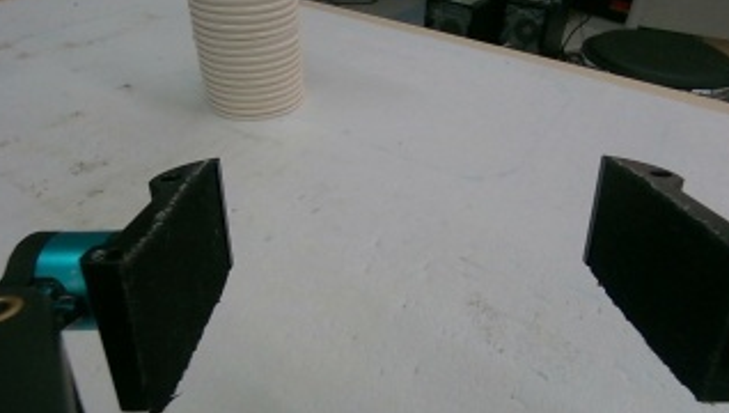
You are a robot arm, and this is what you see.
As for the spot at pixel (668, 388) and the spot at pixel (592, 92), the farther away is the spot at pixel (592, 92).
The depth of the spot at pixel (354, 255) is 24.6 cm.
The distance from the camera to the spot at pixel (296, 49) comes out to 35.1 cm.
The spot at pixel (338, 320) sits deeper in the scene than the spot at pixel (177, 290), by 12.9 cm.
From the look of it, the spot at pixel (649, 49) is 107.0 cm from the camera.
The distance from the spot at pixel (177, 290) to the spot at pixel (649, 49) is 123.1 cm.
